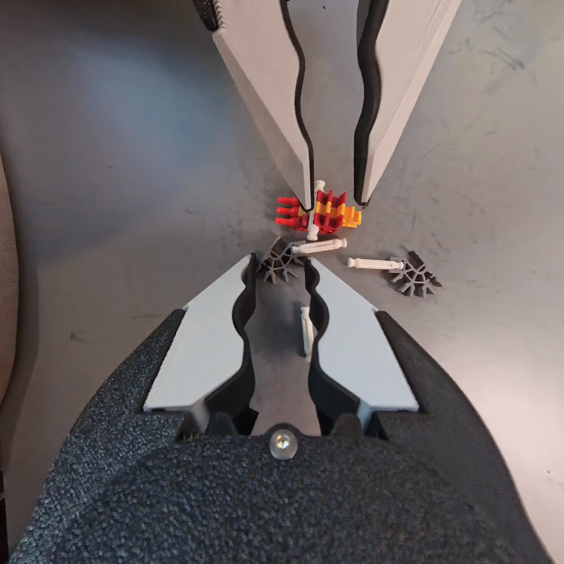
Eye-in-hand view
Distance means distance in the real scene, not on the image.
<question>Give an estimate of the distance between point (72, 410) and point (519, 39). Round it.</question>
<answer>37 cm</answer>
<question>Looking at this photo, what's the depth of point (110, 538)? Round it.</question>
<answer>4 cm.</answer>
<question>I need to know which is nearer the camera, point (143, 490) or point (519, 39).</question>
<answer>Looks like point (143, 490).</answer>
<question>Give me the direct distance from point (177, 124) to point (184, 320). Round it.</question>
<answer>Close to 13 cm.</answer>
<question>what is distance of point (488, 307) to the camera
Round it.</question>
<answer>The depth is 16 cm.</answer>
<question>Are the camera and point (177, 124) more than 6.9 cm apart? Answer yes or no.</question>
<answer>Yes</answer>
<question>Say whether point (72, 410) sits closer to the lens than point (184, 320) does. Answer yes or no.</question>
<answer>No</answer>
